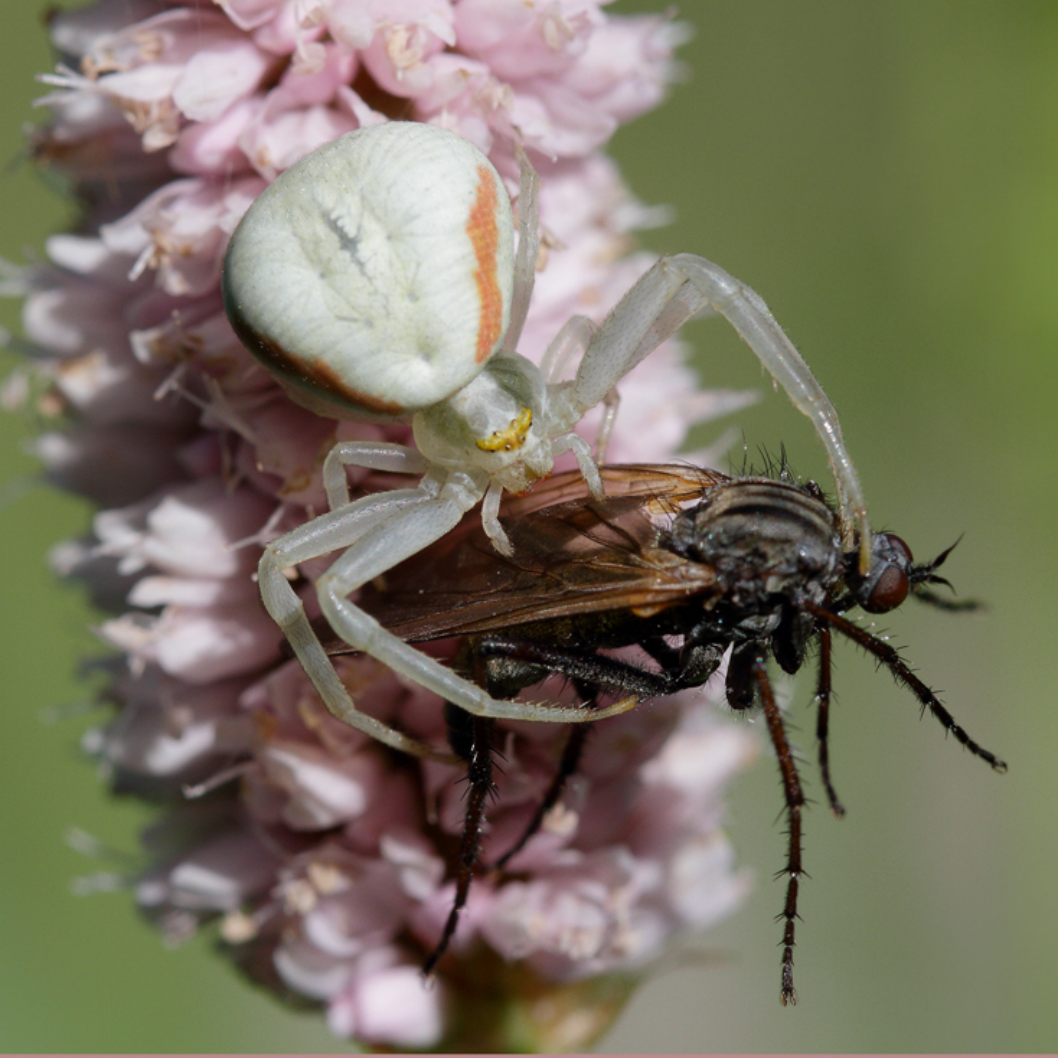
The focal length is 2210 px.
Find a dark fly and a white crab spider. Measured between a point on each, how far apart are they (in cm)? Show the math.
Dark fly: at (658, 603), depth ≈ 4.8 cm
White crab spider: at (447, 359), depth ≈ 4.7 cm
Gap in the image plane ≈ 0.7 cm
Depth gap = 4.8 − 4.7 = 0.1 cm
Total distance = √(gap in the image plane² + depth gap²) = √(0.7² + 0.1²) = 0.7 cm
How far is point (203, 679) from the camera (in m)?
0.05
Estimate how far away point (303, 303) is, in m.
0.05
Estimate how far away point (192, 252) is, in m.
0.05
